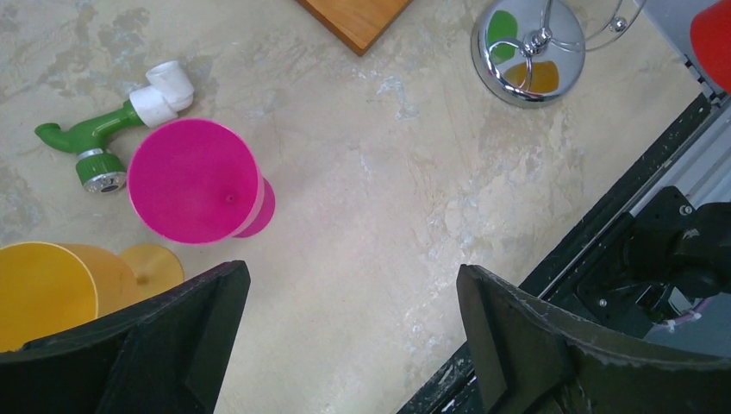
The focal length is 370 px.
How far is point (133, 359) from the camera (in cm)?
7.6
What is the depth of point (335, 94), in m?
0.428
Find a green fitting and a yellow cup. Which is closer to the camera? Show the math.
Green fitting: at (82, 141), depth: about 35.6 cm
Yellow cup: at (69, 284), depth: about 29.2 cm
Depths: 29.2 < 35.6
Answer: yellow cup
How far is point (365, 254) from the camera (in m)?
0.421
